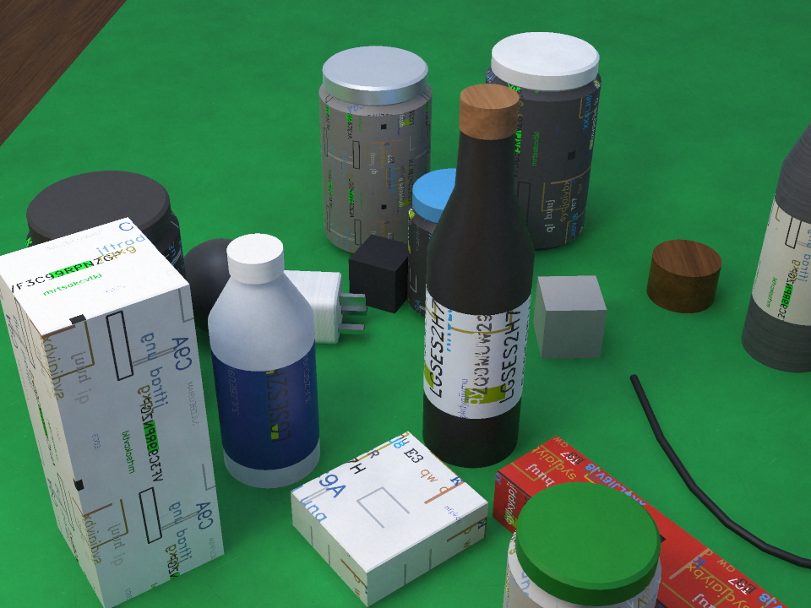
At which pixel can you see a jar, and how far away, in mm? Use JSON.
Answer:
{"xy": [583, 551], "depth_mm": 489}

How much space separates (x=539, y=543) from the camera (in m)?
0.492

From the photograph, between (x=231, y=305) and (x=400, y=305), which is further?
(x=400, y=305)

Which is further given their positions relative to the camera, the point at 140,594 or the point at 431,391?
the point at 431,391

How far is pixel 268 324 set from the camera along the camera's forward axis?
590 millimetres

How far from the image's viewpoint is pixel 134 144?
1.003m

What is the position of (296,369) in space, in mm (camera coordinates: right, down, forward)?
(-61, 36, 609)

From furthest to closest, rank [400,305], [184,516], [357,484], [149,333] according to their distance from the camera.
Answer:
[400,305]
[357,484]
[184,516]
[149,333]

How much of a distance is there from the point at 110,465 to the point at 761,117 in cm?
76.5

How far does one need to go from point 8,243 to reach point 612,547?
22.64 inches

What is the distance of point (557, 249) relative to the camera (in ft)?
2.843

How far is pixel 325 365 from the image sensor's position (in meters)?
0.746

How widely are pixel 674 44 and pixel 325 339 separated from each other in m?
0.649

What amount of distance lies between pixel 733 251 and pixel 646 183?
4.65 inches

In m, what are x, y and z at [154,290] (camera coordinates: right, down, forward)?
(-0.114, -0.006, 0.497)

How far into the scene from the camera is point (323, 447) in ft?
2.230

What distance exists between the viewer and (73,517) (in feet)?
1.844

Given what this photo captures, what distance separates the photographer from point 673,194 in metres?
0.938
